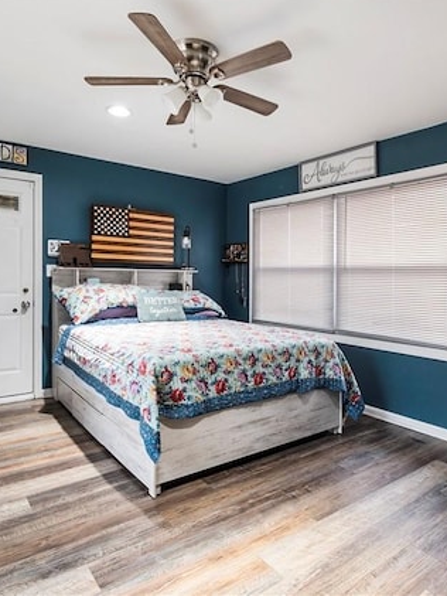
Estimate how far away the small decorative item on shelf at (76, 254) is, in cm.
420.7
